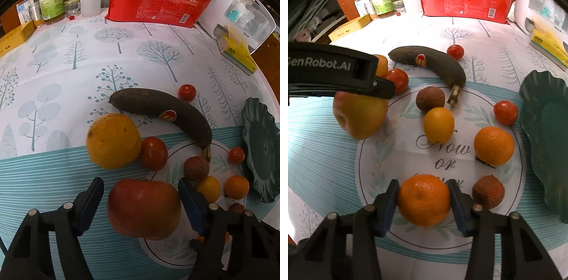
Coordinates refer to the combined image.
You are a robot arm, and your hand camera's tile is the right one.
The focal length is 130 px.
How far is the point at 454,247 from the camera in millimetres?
102

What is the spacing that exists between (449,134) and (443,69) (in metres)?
0.089

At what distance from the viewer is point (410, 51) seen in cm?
16.5

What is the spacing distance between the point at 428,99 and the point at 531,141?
118 mm

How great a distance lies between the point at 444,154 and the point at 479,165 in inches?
1.55

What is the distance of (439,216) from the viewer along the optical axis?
0.299 feet

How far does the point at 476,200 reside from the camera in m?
0.104

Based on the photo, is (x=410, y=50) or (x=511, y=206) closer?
(x=511, y=206)

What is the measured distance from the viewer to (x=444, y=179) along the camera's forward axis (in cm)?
12.8

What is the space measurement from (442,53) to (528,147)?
16.7 centimetres

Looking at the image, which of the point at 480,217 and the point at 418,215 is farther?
the point at 418,215

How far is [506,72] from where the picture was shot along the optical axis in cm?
17.1

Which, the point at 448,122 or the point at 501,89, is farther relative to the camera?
the point at 501,89

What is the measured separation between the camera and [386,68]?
0.152 meters

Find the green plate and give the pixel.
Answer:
(556,150)

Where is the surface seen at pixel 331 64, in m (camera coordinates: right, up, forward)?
(-0.045, 0.037, 0.042)

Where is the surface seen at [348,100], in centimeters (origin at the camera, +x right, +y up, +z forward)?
(-7.4, 3.8, 10.2)

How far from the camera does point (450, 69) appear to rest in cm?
14.7
